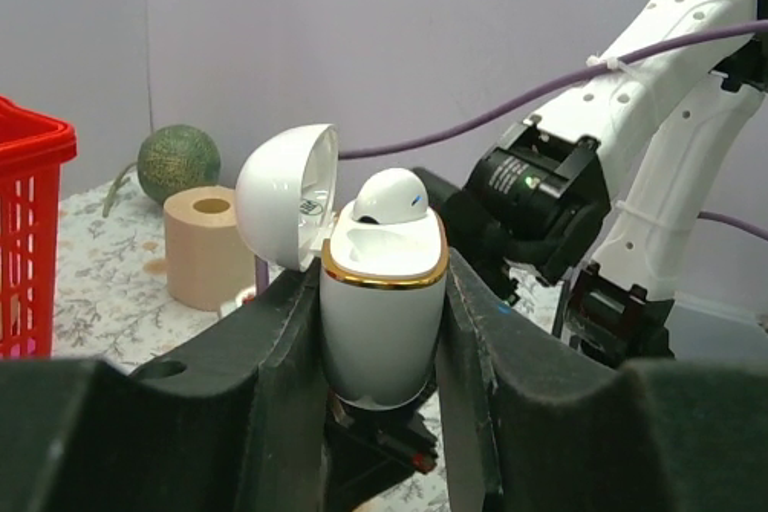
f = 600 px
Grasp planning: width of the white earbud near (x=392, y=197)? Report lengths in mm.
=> 16 millimeters
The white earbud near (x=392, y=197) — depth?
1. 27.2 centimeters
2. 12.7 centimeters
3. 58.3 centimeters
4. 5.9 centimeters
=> 2
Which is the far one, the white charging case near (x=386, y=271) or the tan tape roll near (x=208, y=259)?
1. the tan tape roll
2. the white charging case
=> 1
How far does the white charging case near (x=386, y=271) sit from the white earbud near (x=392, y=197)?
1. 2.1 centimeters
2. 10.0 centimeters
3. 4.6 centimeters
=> 1
